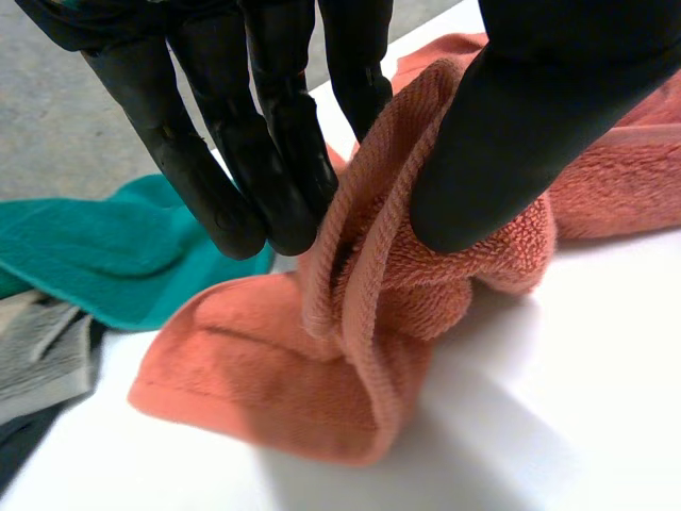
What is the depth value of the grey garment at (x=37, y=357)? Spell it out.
Twenty-five centimetres
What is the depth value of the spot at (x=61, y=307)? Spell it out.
Twenty-eight centimetres
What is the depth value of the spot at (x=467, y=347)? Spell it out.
Eighteen centimetres
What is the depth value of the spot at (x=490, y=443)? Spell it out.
Fifteen centimetres
